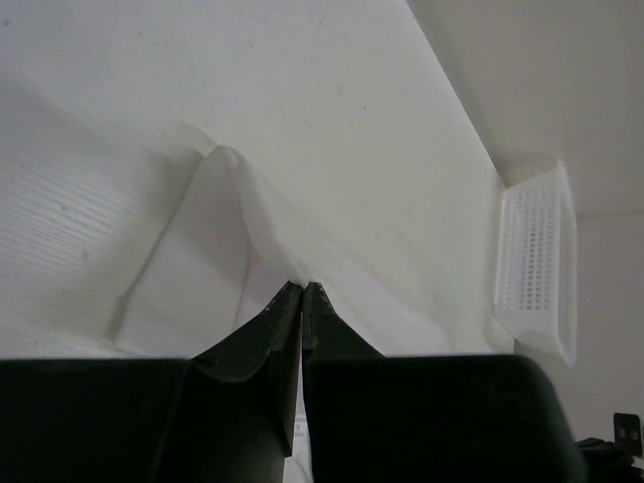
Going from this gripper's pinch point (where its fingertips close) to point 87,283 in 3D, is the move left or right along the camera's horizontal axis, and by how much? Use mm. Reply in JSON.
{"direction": "left", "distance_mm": 112}

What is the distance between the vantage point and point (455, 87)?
2.061 feet

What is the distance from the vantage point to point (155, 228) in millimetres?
229

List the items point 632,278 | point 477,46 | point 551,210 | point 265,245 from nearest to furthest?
1. point 265,245
2. point 477,46
3. point 551,210
4. point 632,278

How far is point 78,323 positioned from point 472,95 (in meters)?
0.664

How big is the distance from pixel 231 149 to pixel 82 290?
0.436 feet

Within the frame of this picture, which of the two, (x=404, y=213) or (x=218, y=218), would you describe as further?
(x=404, y=213)

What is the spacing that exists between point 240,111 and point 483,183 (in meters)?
0.542

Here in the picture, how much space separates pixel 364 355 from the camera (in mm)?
78

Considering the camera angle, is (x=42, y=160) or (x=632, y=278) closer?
(x=42, y=160)

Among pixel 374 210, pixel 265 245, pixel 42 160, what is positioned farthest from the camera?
pixel 374 210

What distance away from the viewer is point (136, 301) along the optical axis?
219mm

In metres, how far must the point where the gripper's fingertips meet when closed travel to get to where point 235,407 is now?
0.102

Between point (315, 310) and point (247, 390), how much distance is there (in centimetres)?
6.5

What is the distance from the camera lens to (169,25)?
241 millimetres

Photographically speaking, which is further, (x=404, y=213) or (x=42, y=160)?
(x=404, y=213)

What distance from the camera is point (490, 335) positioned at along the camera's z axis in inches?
27.09

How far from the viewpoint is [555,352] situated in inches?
27.24

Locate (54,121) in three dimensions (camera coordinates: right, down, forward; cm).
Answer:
(-12.9, -6.2, 19.2)

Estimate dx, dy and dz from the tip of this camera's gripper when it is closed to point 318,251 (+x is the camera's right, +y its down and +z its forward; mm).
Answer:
(8, -13, 189)

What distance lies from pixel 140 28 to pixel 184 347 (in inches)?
7.53

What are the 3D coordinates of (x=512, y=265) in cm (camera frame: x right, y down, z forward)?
(36.0, 3.3, 70.9)

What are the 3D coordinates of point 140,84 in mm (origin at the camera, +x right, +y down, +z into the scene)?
(-101, -95, 226)

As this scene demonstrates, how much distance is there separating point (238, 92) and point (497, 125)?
22.67 inches

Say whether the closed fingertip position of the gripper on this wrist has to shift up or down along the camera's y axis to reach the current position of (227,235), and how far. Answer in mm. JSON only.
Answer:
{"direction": "up", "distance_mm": 24}

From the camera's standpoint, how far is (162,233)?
23.2cm

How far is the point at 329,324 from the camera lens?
97 millimetres
